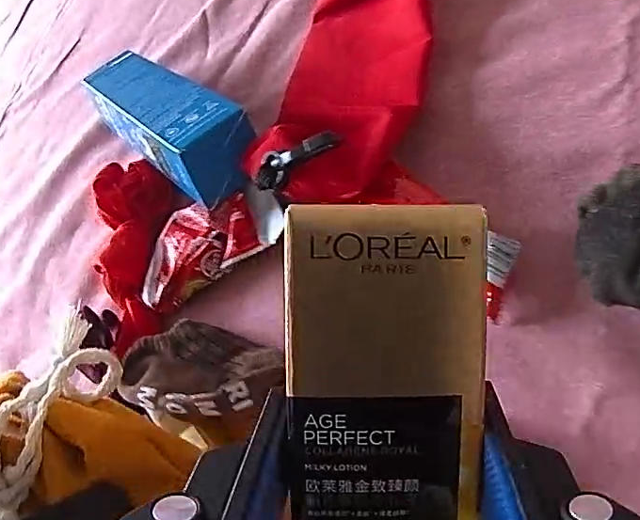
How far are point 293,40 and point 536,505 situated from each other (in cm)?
37.0

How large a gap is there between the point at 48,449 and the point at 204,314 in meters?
0.18

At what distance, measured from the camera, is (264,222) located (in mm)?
330

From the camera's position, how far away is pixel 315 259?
101 mm

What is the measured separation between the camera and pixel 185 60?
44.0 centimetres

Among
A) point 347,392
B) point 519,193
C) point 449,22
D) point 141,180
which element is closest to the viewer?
point 347,392

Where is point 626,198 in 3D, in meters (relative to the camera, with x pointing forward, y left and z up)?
(0.201, -0.118, 0.024)

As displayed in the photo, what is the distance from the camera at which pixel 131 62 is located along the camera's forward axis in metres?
0.40

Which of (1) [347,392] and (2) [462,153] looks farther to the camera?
(2) [462,153]

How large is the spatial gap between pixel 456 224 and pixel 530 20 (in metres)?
0.26

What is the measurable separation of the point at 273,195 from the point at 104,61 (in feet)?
0.95

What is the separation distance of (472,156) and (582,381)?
0.13m

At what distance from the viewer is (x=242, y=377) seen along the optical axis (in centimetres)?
28.2

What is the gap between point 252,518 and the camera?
0.267 feet

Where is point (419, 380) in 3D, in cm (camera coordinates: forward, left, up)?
(9.9, -1.7, -2.1)

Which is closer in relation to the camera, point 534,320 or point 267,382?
point 534,320

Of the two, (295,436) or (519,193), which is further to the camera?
(519,193)

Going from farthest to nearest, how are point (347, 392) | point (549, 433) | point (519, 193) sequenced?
point (519, 193) → point (549, 433) → point (347, 392)

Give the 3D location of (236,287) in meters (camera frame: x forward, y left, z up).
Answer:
(0.334, 0.048, -0.016)

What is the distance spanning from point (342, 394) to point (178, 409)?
0.20 metres

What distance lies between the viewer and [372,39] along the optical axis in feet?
1.12

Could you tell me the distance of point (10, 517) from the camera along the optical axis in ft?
0.49

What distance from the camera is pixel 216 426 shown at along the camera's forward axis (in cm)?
28.5
